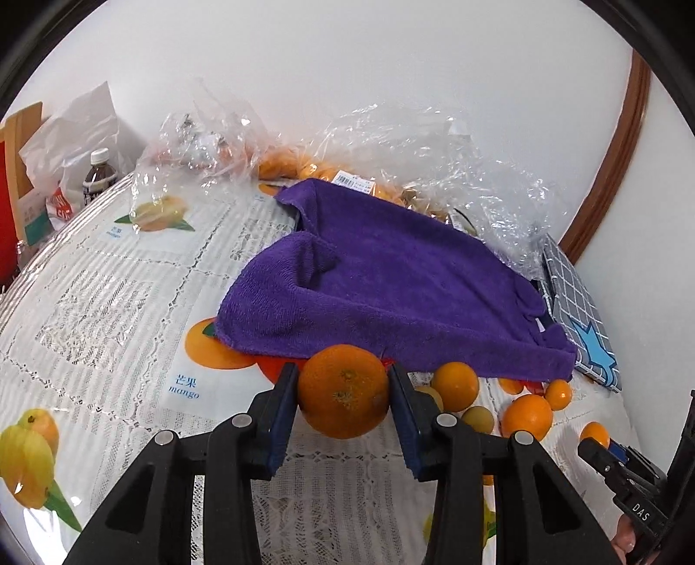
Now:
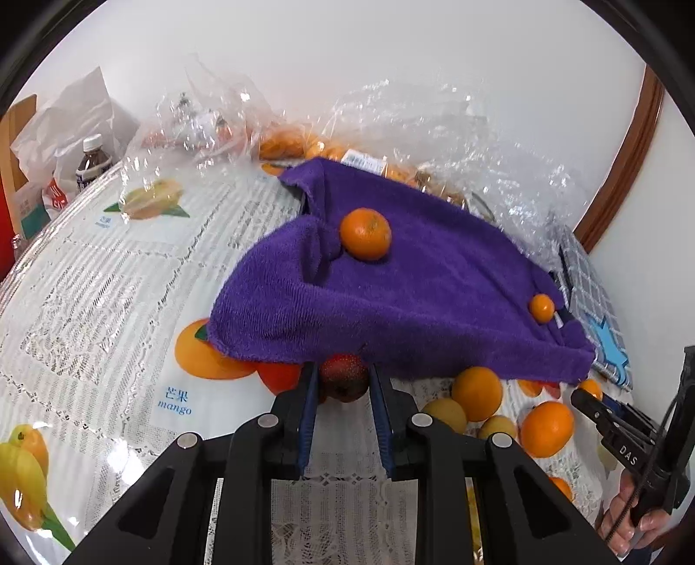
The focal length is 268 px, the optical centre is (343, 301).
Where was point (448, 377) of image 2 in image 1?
[427, 372]
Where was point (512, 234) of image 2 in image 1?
[494, 246]
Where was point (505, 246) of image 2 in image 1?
[487, 258]
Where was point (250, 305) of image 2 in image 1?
[252, 306]
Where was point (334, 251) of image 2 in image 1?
[326, 264]
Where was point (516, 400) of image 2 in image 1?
[497, 396]
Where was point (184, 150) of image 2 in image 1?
[189, 169]
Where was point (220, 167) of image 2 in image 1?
[221, 186]
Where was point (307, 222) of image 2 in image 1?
[302, 237]
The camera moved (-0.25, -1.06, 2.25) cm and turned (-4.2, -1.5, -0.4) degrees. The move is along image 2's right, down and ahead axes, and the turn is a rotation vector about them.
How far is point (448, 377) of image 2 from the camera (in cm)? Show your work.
Same point in image 1: (427, 372)
Lens distortion: too large to triangulate
Depth by eye ≈ 16.5 cm
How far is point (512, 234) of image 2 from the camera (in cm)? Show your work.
Same point in image 1: (494, 246)
Lens distortion: too large to triangulate
Depth by eye ≈ 31.7 cm
